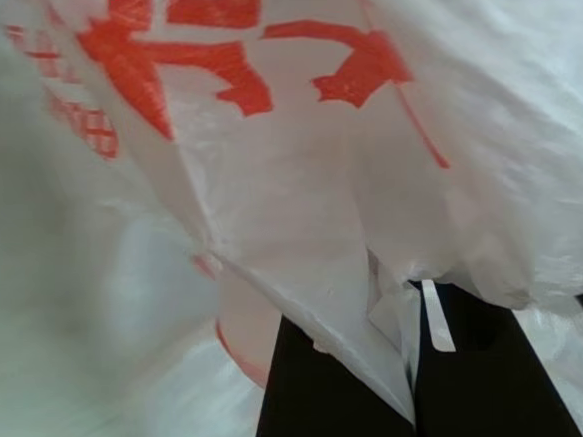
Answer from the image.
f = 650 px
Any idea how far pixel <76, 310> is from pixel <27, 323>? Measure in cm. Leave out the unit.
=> 6.3
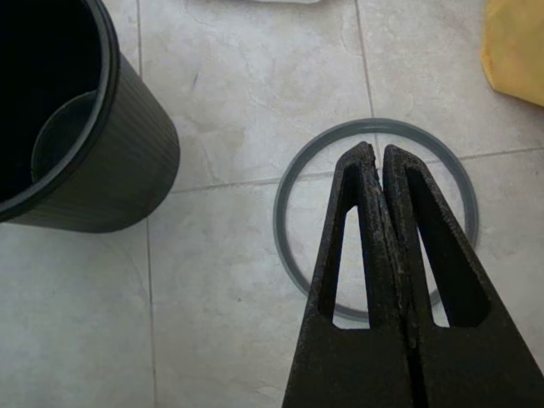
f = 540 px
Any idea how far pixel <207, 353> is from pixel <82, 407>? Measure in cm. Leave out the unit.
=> 16.1
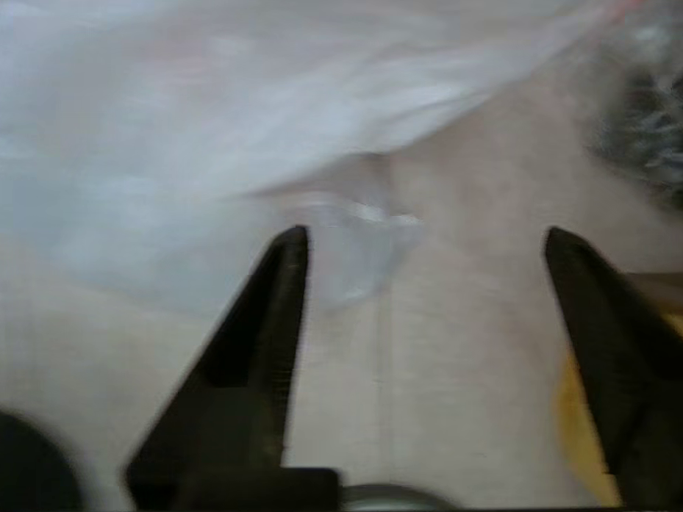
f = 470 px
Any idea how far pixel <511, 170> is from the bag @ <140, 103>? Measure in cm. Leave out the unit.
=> 28.2
